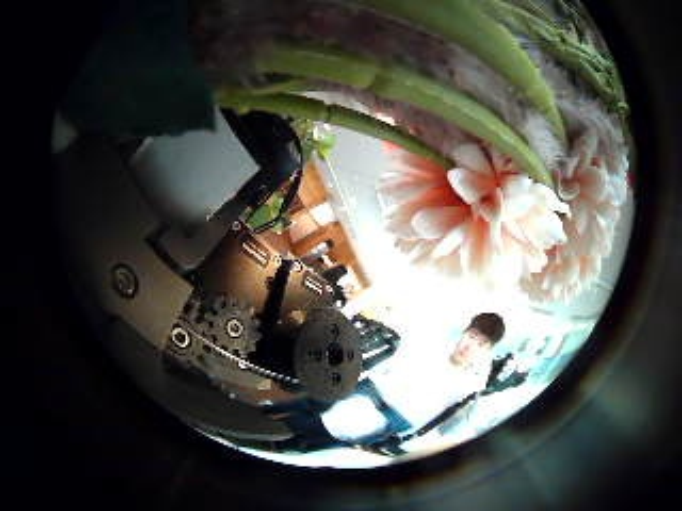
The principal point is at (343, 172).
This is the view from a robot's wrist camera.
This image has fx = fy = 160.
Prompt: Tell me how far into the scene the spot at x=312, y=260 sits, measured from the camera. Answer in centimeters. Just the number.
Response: 711.0

